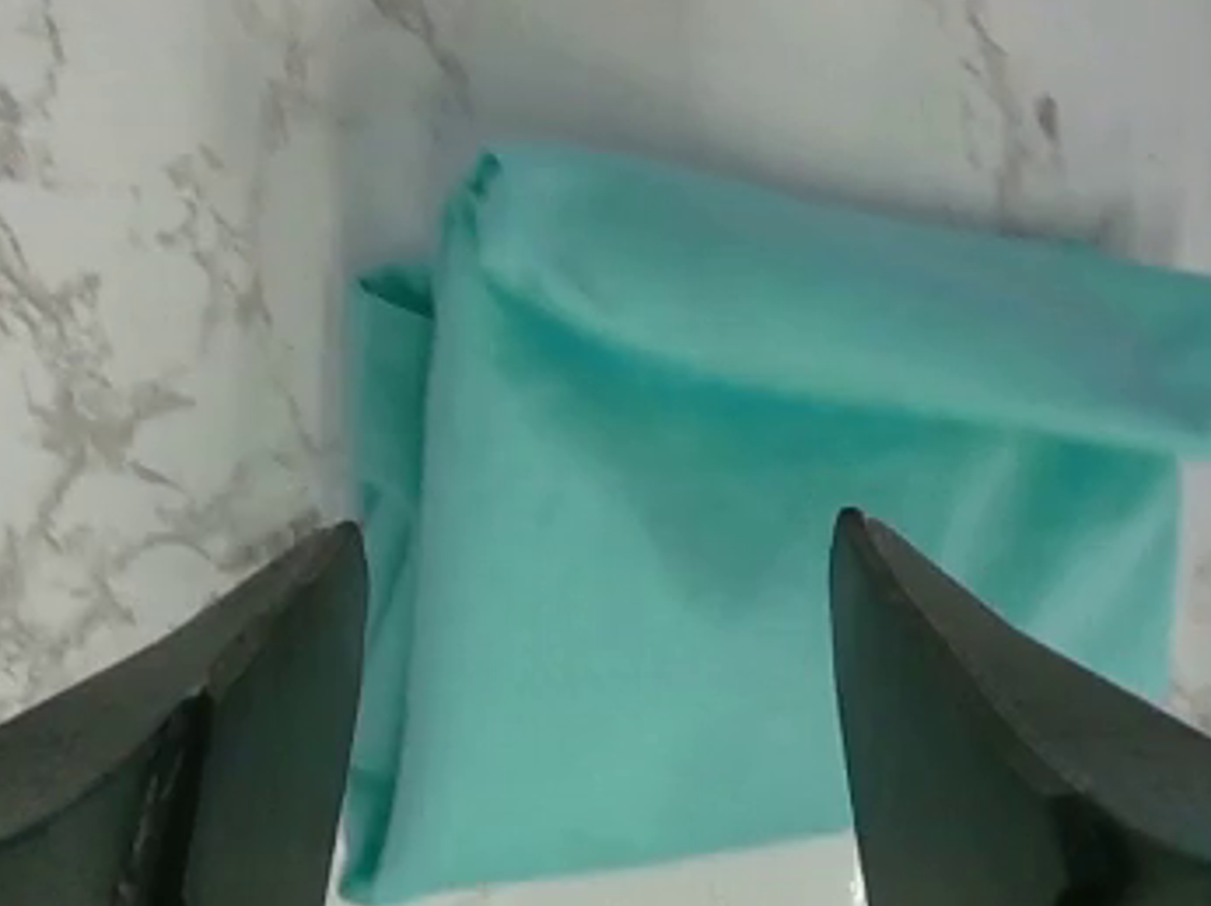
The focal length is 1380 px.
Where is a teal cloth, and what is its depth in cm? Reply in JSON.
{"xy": [645, 376], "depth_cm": 30.3}
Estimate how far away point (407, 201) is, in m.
0.32
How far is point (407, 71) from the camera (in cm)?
31.6
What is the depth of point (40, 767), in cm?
8.2
